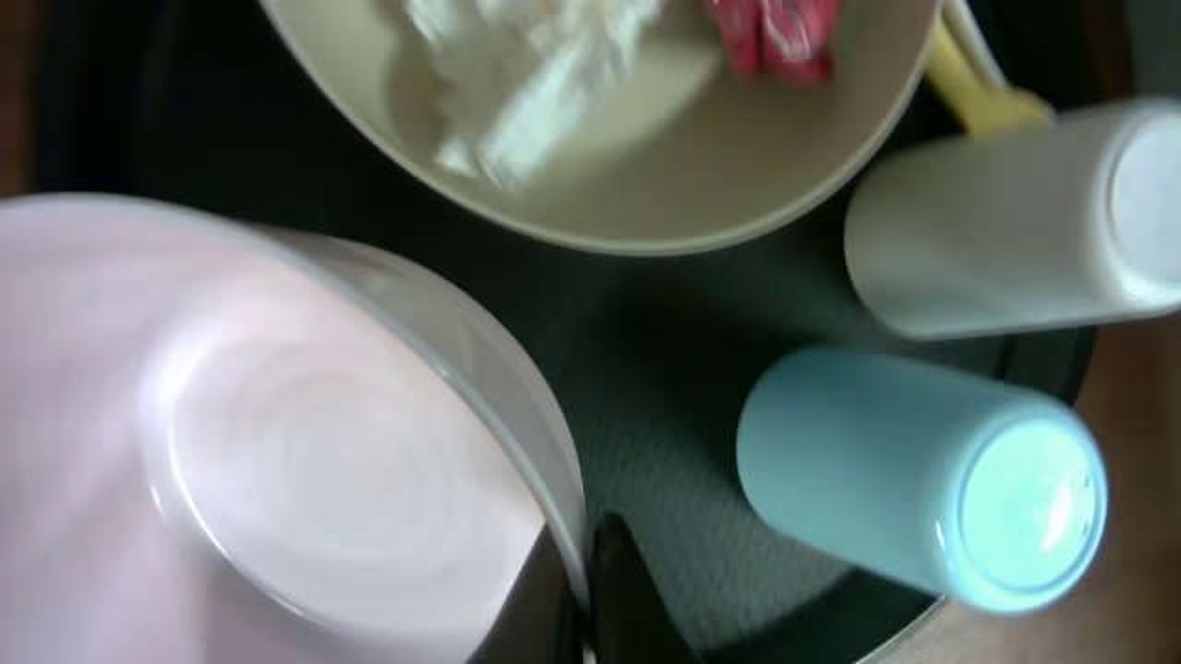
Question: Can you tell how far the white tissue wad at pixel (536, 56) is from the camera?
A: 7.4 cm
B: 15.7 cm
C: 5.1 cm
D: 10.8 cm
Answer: B

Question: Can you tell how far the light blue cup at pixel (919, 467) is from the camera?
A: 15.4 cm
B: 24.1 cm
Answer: A

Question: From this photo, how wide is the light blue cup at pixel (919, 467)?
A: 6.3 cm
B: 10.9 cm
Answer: A

